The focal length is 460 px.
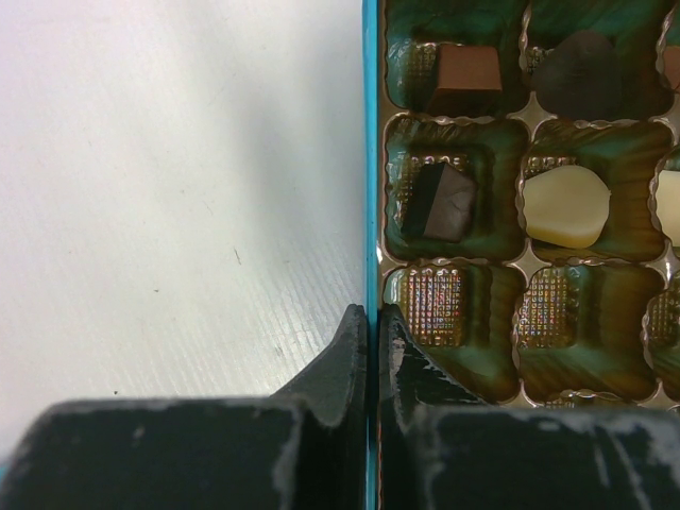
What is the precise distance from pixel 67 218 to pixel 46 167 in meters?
0.02

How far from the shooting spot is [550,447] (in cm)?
3.0

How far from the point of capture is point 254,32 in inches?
7.66

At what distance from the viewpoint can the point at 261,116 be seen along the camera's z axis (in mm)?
196

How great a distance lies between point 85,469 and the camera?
0.106 ft

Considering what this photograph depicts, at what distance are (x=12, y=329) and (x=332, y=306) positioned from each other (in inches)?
5.68

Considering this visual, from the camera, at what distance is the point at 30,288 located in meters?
0.21

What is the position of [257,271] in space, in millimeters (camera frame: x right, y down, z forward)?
(-35, 7, 201)

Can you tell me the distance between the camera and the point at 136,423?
3.4 centimetres

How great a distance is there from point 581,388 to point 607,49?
132 millimetres

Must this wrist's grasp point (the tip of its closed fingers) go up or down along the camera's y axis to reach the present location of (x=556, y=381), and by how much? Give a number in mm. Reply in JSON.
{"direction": "down", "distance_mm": 32}

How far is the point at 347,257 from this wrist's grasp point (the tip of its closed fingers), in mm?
51

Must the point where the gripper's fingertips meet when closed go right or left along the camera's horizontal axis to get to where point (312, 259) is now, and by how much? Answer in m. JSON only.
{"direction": "left", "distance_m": 0.023}

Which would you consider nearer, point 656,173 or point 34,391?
point 656,173

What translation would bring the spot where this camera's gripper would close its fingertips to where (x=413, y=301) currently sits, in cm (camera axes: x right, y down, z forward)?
(1.8, 0.0, 3.6)

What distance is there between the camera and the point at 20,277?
8.47 inches

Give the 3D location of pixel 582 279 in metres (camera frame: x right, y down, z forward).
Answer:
(0.101, 0.010, 0.181)

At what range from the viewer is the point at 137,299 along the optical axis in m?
0.21

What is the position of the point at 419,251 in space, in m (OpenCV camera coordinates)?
(0.032, -0.001, 0.182)

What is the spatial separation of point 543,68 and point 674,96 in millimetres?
52

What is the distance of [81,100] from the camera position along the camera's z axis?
20.6cm

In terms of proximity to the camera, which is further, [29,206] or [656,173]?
[29,206]

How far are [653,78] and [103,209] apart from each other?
0.760 feet

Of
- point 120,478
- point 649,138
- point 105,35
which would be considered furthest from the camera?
point 105,35

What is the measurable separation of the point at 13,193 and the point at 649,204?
0.882 feet

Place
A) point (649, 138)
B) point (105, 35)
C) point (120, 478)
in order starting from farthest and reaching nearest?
point (105, 35) → point (649, 138) → point (120, 478)
